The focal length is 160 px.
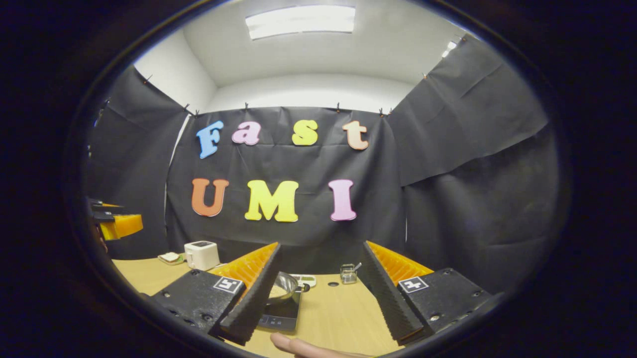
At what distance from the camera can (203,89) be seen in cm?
192.2

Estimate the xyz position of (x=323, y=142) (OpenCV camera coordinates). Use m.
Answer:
(0.030, -0.365, 1.245)

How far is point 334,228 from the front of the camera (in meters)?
0.990

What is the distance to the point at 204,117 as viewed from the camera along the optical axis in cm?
122.6

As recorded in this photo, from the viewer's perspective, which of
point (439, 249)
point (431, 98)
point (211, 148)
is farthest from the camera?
point (211, 148)

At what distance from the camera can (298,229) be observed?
3.240 feet

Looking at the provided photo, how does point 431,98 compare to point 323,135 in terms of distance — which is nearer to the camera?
point 431,98

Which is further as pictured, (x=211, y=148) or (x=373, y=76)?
(x=373, y=76)

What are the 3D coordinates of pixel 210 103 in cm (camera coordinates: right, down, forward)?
(-223.0, -182.3, 227.6)

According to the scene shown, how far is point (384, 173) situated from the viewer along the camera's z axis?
109.7 cm

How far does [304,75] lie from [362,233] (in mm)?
3103

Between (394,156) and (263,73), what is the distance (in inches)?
119.50

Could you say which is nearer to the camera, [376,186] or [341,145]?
[376,186]

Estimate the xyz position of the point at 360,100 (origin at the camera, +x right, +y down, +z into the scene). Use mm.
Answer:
(632, -1473, 2151)

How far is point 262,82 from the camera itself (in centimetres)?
237.1

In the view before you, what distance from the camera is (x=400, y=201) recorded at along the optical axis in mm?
1012

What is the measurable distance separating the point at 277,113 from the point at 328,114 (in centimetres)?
47.6

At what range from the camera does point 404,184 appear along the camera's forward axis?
1.012 m

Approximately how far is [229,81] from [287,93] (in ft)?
5.273

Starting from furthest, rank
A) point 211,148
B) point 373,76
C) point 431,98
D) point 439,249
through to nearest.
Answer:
point 373,76, point 211,148, point 431,98, point 439,249

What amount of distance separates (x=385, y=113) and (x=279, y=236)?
159.5cm

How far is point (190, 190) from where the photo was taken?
0.953 meters

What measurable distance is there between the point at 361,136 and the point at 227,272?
1.336 meters
